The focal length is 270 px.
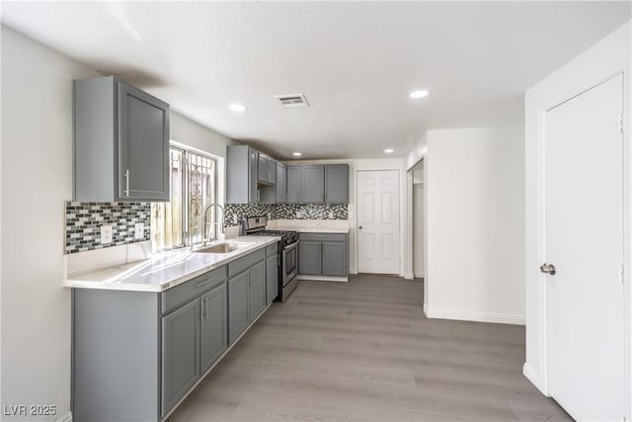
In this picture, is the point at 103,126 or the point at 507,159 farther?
the point at 507,159

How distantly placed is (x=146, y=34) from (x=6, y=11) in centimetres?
56

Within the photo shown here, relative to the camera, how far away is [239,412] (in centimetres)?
180

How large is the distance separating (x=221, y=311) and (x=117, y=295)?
2.74 ft

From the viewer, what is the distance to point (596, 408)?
1553mm

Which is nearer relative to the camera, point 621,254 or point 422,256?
point 621,254

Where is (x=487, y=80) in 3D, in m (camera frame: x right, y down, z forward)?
(1.24, -0.95, 1.97)

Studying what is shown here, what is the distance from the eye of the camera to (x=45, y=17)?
129 centimetres

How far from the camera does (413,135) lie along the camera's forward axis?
11.6 feet

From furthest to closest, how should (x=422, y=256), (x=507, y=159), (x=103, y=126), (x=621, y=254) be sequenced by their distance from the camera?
(x=422, y=256)
(x=507, y=159)
(x=103, y=126)
(x=621, y=254)

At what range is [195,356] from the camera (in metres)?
1.91

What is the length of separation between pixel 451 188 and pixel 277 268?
2471 millimetres

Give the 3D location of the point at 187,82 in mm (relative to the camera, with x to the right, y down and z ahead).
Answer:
(-949, -945, 1996)

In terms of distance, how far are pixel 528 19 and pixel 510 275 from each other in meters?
2.78

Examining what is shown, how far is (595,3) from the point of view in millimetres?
1215

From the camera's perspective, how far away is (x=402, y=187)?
17.1ft

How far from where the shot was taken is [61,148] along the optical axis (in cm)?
163

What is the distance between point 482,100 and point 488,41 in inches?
39.2

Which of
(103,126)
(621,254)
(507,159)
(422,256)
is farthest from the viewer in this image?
(422,256)

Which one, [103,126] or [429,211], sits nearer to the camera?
[103,126]

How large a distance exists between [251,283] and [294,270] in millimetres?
1631

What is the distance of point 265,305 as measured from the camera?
3.31 meters

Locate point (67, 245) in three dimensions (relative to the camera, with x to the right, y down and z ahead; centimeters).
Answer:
(-153, 21, 167)
